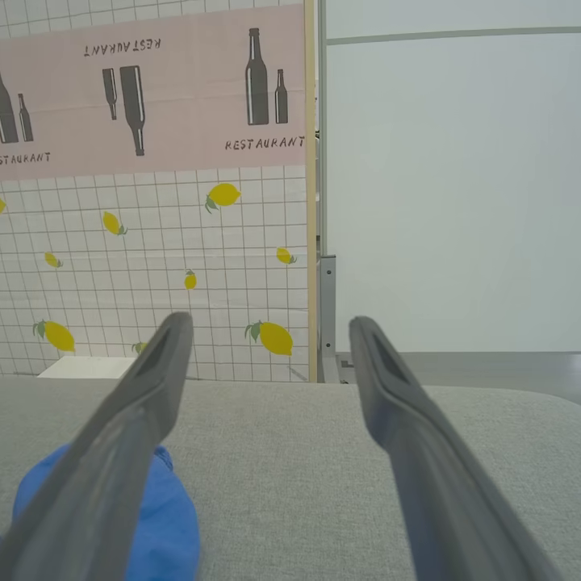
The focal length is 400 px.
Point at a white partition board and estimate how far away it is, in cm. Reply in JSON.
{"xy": [552, 158], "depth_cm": 97.4}
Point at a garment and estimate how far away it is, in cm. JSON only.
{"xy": [165, 543], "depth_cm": 23.3}
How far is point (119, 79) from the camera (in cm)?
86.2
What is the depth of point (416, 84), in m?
0.96
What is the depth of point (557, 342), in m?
1.10
